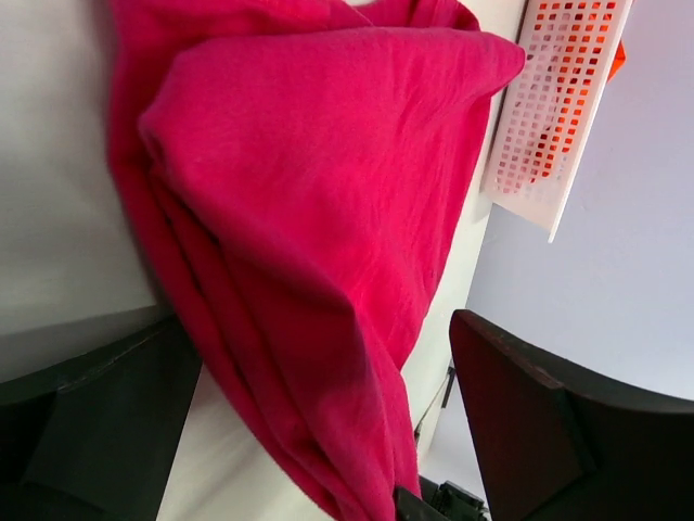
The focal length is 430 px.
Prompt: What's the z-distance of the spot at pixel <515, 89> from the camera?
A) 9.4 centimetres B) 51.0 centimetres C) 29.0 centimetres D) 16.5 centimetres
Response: B) 51.0 centimetres

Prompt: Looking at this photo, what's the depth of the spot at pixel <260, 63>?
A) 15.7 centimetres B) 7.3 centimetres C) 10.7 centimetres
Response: C) 10.7 centimetres

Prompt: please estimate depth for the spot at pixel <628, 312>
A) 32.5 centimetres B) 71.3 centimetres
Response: B) 71.3 centimetres

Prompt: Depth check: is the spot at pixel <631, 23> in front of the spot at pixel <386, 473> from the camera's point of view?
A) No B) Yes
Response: A) No

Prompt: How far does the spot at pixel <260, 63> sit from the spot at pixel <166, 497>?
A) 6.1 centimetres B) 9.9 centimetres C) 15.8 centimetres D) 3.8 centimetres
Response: C) 15.8 centimetres

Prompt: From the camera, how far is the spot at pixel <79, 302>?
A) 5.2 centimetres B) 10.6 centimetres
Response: B) 10.6 centimetres

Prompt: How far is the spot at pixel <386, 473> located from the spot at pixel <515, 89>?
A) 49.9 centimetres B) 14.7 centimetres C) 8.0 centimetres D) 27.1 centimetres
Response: A) 49.9 centimetres

